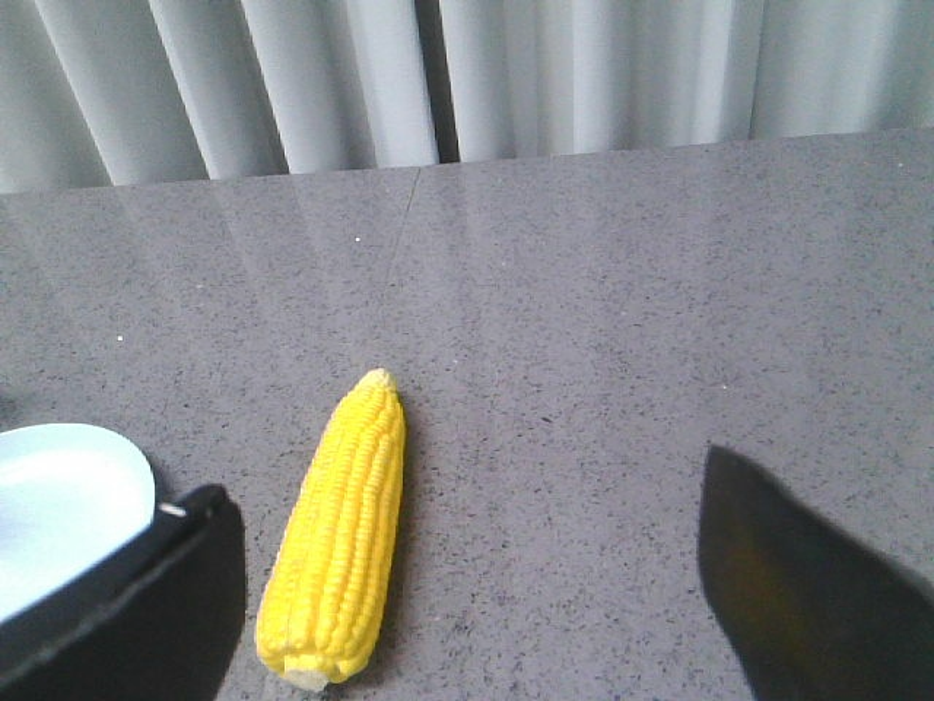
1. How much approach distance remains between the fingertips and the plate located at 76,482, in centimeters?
25.8 cm
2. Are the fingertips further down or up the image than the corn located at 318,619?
up
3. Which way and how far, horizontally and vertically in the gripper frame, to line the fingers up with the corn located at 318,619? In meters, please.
left: 0.061 m, then down: 0.136 m
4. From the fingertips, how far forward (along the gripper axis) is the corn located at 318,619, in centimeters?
13.1 cm
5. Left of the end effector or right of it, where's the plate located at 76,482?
left
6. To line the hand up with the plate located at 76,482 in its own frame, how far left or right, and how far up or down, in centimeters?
left: 22.5 cm, then down: 15.3 cm
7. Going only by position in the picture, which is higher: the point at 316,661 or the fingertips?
the fingertips
